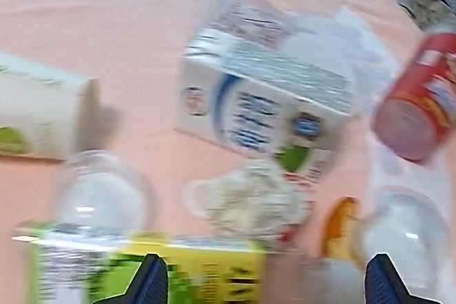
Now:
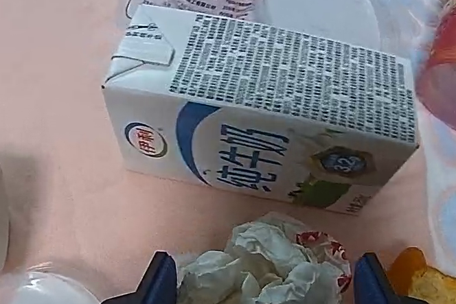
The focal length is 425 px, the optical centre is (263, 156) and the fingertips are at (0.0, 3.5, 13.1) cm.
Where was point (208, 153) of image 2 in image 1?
[230, 115]
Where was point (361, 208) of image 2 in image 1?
[318, 174]
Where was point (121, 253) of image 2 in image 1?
[161, 171]
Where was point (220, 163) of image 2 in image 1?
[235, 125]
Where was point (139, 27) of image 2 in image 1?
[206, 38]
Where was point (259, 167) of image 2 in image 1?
[258, 129]
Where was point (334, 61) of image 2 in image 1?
[310, 72]
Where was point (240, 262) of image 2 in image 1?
[247, 179]
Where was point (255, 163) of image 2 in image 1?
[256, 126]
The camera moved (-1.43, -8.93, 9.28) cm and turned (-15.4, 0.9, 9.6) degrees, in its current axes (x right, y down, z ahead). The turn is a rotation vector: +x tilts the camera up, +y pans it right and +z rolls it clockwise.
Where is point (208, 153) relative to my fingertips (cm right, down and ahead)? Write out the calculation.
Match in image 1: (230, 115)
Lens distortion: small
Without the rotation = (230, 115) rotated by (15.4, -0.9, -9.6) degrees = (204, 1)
Parallax in y = 1 − 153 = -152 px
Pixels from centre = 1 − 156 = -155 px
Depth = (focal length × move down − pixels from centre × move ahead) ÷ parallax = (425 × (-8.93) − (-155) × 9.28) ÷ (-152) = (-3795.25 − (-1438.4)) ÷ (-152) = -2356.85 ÷ (-152) = 15.5 cm
Right of the camera = (x − centre x) × depth ÷ focal length = (208 − 263) × 15.5 ÷ 425 = -2.0 cm
Down from the camera = (y − centre y) × depth ÷ focal length = (153 − 156) × 15.5 ÷ 425 = -0.1 cm
From the fingertips = (right, down, depth) − fingertips = (-2.0, -0.1, 15.5) − (0.0, 3.5, 13.1) = (-2.0, -3.6, 2.4) cm
Between the fingers? no
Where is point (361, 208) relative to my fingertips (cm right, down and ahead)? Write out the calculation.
Match in image 1: (318, 174)
Lens distortion: small
Without the rotation = (318, 174) rotated by (15.4, -0.9, -9.6) degrees = (305, 49)
Parallax in y = 49 − 208 = -159 px
Pixels from centre = 49 − 156 = -107 px
Depth = (focal length × move down − pixels from centre × move ahead) ÷ parallax = (425 × (-8.93) − (-107) × 9.28) ÷ (-159) = (-3795.25 − (-992.96)) ÷ (-159) = -2802.29 ÷ (-159) = 17.6 cm
Right of the camera = (x − centre x) × depth ÷ focal length = (361 − 263) × 17.6 ÷ 425 = 4.1 cm
Down from the camera = (y − centre y) × depth ÷ focal length = (208 − 156) × 17.6 ÷ 425 = 2.2 cm
From the fingertips = (right, down, depth) − fingertips = (4.1, 2.2, 17.6) − (0.0, 3.5, 13.1) = (4.1, -1.3, 4.5) cm
Between the fingers? no
